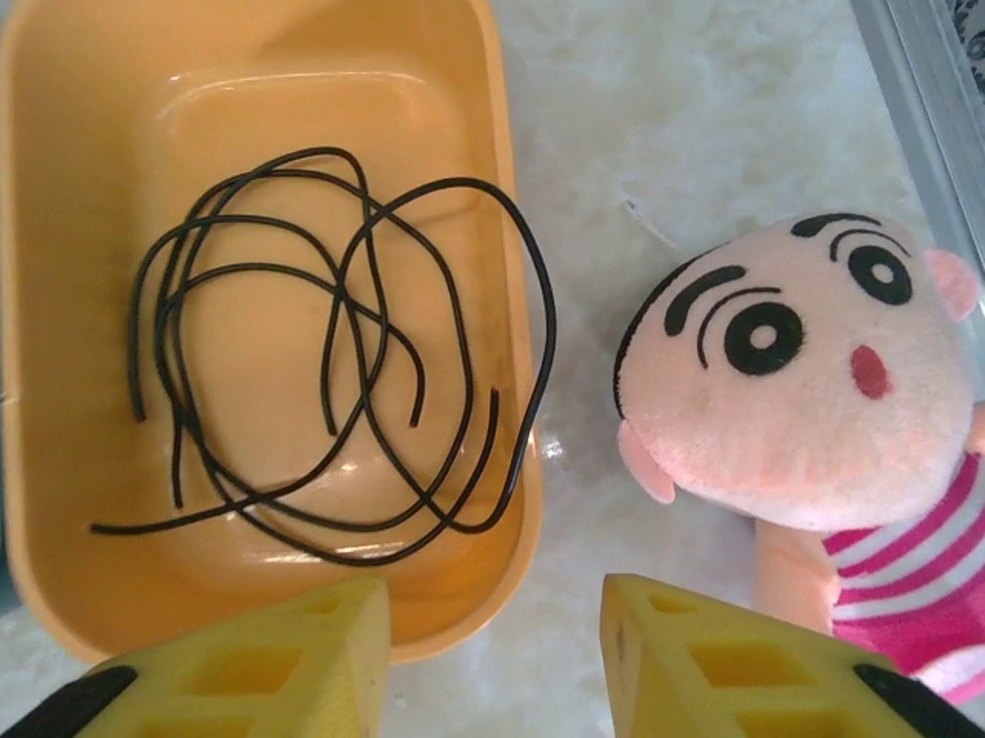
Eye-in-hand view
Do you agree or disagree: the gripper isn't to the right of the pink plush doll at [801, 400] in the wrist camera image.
agree
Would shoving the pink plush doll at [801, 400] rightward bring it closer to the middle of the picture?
no
